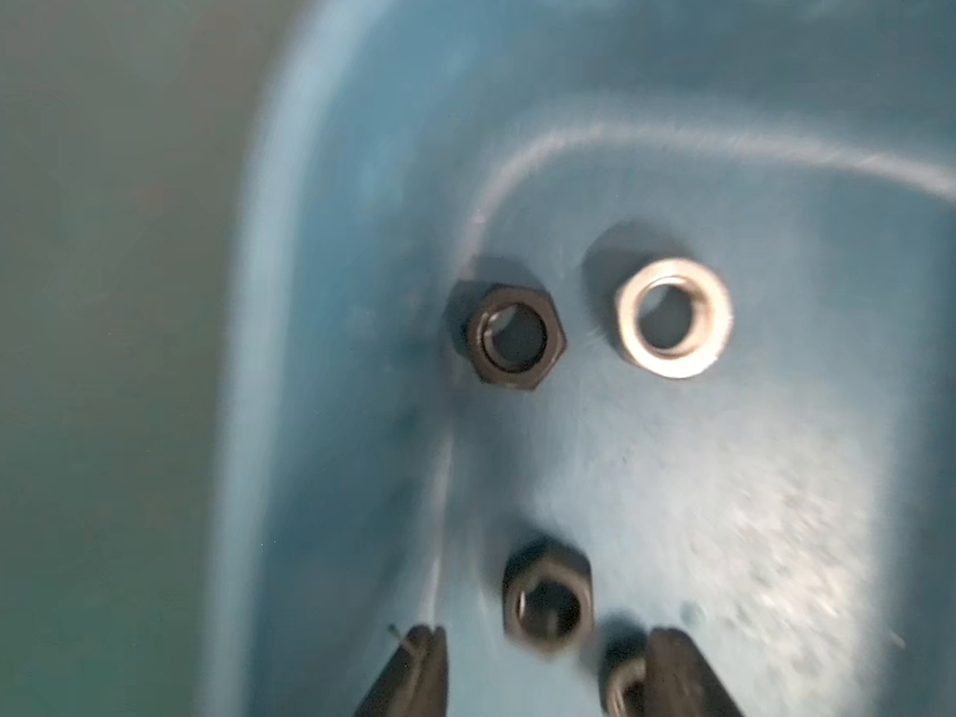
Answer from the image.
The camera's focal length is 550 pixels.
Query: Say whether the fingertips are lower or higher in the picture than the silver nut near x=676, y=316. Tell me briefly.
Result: In the picture, the fingertips appear lower than the silver nut near x=676, y=316.
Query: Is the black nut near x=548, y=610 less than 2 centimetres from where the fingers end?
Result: no
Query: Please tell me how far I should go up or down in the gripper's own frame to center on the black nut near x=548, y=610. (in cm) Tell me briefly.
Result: You'd move 2.1 centimetres down.
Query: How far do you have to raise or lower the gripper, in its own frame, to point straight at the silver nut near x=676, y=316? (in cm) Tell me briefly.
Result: Moving 3.8 centimetres up aligns it.
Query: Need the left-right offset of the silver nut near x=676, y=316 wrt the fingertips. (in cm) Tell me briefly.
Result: From here, 2.9 centimetres to the right.
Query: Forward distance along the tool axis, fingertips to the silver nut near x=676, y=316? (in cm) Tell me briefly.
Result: Roughly 5.1 centimetres ahead of the tips.
